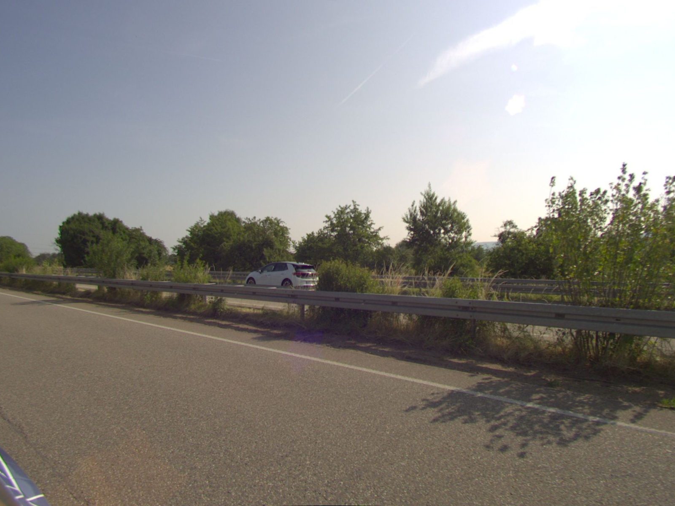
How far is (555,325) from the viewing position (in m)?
5.74

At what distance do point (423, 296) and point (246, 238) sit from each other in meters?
37.0

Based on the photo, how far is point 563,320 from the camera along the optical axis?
5.60 m

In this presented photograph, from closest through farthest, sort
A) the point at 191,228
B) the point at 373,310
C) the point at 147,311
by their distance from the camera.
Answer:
the point at 373,310 → the point at 147,311 → the point at 191,228

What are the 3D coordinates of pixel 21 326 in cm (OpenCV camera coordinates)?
(-722, 162, 956)

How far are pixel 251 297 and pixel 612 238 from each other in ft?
24.0

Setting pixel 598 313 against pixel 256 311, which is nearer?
pixel 598 313

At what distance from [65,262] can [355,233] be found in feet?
198

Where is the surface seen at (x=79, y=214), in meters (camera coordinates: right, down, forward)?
(-46.30, -6.70, 75.09)

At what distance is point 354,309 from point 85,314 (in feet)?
25.9

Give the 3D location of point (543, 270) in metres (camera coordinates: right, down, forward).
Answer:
(13.11, 1.06, 26.87)

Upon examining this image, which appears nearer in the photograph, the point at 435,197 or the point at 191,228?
the point at 435,197

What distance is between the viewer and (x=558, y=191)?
589 cm

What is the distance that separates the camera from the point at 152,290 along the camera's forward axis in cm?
1330

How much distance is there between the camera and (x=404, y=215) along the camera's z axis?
43.5m

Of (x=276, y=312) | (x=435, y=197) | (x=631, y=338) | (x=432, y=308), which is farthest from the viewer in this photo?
(x=435, y=197)

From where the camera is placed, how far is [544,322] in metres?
5.71

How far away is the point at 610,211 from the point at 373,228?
33597 mm

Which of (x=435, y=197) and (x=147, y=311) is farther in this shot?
(x=435, y=197)

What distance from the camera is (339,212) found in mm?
40731

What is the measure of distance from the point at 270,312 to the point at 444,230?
30.4 metres

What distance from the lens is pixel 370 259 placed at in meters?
38.8

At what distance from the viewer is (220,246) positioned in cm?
4784
